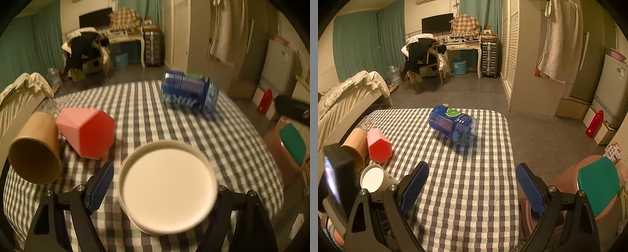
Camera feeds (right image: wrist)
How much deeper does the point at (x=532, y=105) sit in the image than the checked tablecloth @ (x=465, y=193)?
1006 mm.
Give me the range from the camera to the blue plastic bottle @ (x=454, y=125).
244 mm.
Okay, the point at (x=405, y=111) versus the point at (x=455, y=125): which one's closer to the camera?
The point at (x=455, y=125).
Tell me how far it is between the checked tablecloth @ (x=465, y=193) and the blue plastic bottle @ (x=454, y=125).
138 mm.
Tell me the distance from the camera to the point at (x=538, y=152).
900 mm.
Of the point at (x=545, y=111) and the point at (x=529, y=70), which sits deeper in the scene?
The point at (x=545, y=111).
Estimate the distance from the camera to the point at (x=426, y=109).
395 mm.
